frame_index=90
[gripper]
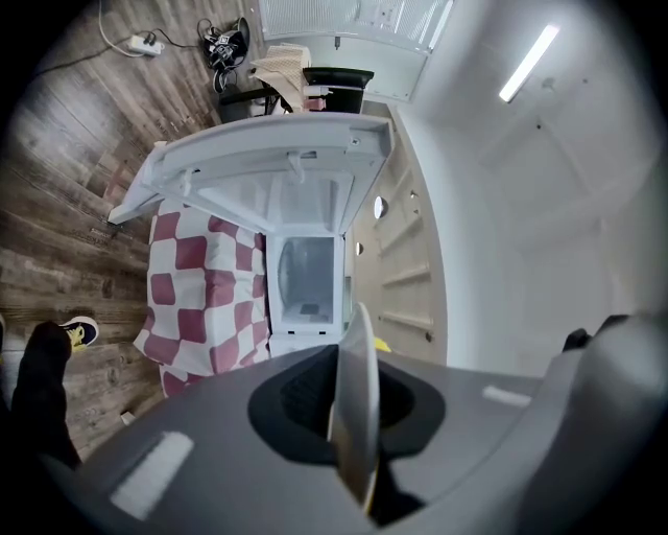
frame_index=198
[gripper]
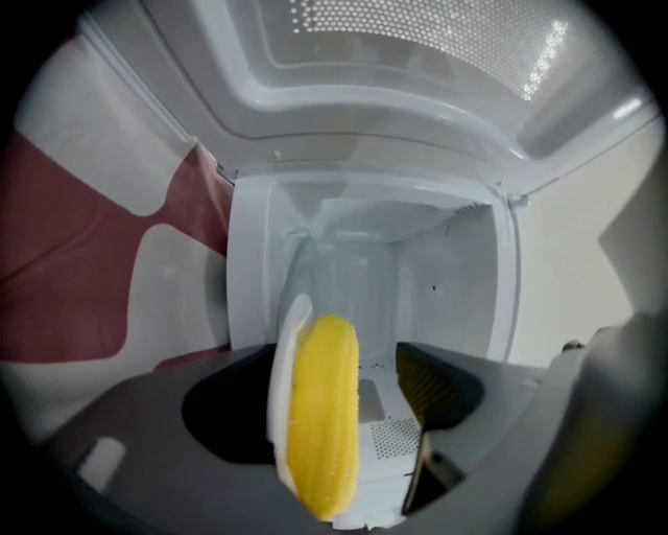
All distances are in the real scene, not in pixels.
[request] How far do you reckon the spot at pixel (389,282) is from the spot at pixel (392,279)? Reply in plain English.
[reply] Straight-line distance, the spot at pixel (389,282) to the spot at pixel (392,279): 10 mm.
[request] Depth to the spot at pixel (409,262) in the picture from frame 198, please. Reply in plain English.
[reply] The depth of the spot at pixel (409,262) in the picture from frame 198 is 286 mm.
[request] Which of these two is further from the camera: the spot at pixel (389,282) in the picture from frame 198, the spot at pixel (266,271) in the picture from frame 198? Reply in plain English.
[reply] Comparing the spot at pixel (389,282) in the picture from frame 198 with the spot at pixel (266,271) in the picture from frame 198, the object at greater depth is the spot at pixel (389,282) in the picture from frame 198.
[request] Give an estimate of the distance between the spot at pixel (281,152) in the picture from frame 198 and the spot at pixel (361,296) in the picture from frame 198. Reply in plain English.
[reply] Measured point to point, the spot at pixel (281,152) in the picture from frame 198 and the spot at pixel (361,296) in the picture from frame 198 are 314 mm apart.
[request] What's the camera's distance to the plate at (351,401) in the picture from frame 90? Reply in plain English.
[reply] The plate at (351,401) in the picture from frame 90 lies at roughly 78 mm from the camera.
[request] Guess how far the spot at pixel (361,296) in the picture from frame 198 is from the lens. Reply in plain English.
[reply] The estimated depth of the spot at pixel (361,296) in the picture from frame 198 from the camera is 348 mm.
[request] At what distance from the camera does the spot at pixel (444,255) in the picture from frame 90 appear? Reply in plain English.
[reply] The z-distance from the camera to the spot at pixel (444,255) in the picture from frame 90 is 1483 mm.
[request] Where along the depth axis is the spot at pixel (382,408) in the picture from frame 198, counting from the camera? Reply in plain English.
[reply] The spot at pixel (382,408) in the picture from frame 198 sits 195 mm from the camera.
